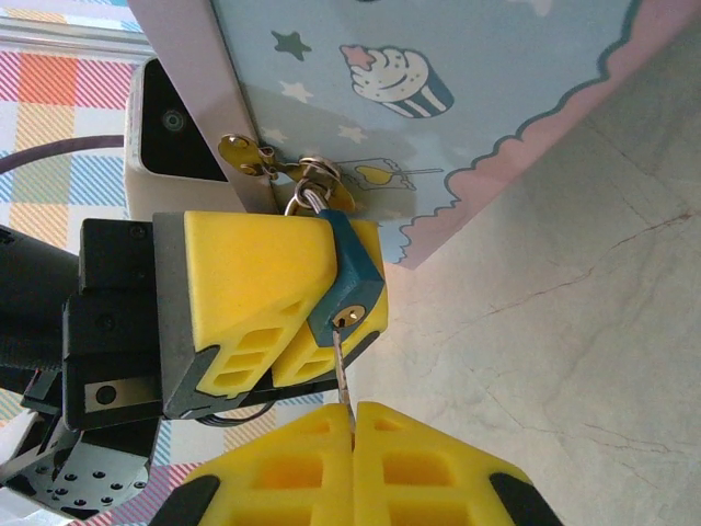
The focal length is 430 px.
(1) Work out how far pixel (x=348, y=144) is from the camera's viewpoint.
Solution: ~3.7 inches
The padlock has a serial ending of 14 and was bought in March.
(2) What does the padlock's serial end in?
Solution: It ends in 14.
(3) Which sits closer to the camera, the pale blue cartoon tin seen at (x=460, y=99) or the small dark blue padlock seen at (x=348, y=287), in this frame?
Solution: the pale blue cartoon tin
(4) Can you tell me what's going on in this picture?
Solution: One yellow robot gripper holds a dark blue padlock near a pastel decorated box while another holds a key at its keyhole.
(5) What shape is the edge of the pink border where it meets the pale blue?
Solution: It is wavy, with a scalloped outline.
(6) camera to pixel (x=521, y=225) distance pls
Solution: ~7.2 inches
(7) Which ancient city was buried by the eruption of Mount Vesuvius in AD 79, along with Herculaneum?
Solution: Pompeii was buried by that eruption.
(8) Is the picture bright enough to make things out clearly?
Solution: Yes, the scene is evenly lit and bright enough to see things clearly.
